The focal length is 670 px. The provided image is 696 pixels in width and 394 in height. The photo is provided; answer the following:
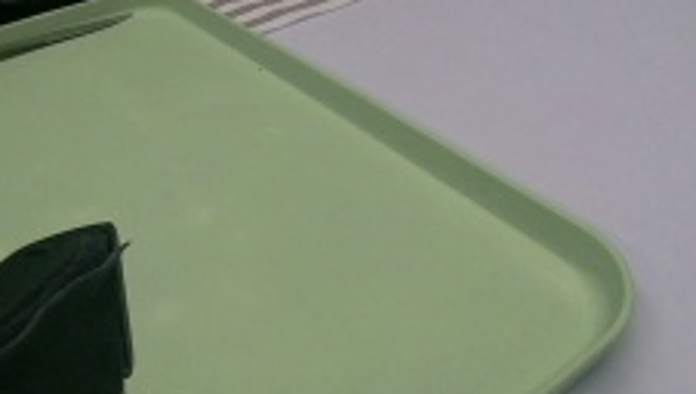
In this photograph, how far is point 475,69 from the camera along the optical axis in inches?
13.27

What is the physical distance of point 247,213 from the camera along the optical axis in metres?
0.253

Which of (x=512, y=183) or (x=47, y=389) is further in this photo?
(x=512, y=183)

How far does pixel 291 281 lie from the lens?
22.2cm

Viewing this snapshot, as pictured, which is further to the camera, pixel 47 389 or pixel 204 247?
pixel 204 247

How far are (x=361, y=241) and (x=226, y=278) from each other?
47 mm

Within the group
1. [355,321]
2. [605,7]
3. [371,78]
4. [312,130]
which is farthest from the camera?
[605,7]

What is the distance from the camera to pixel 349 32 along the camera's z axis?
0.388 m

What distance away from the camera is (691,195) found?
241 millimetres

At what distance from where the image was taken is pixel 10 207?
0.274 metres

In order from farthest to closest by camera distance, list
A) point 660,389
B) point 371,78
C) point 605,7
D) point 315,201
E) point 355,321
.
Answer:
point 605,7
point 371,78
point 315,201
point 355,321
point 660,389

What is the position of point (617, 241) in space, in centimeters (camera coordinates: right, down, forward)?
(9.3, 1.5, 22.6)

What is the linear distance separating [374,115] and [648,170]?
113mm

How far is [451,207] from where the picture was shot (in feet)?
0.799

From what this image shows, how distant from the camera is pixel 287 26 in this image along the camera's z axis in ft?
1.318

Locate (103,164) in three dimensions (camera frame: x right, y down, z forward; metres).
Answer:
(-0.104, -0.014, 0.292)

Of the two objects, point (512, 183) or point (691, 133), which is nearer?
point (512, 183)

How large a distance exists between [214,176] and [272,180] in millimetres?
25

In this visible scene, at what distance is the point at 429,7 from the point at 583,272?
0.242 metres

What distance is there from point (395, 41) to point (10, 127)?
200 millimetres

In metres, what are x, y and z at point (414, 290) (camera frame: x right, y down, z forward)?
(0.021, 0.030, 0.212)

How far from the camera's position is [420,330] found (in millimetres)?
199
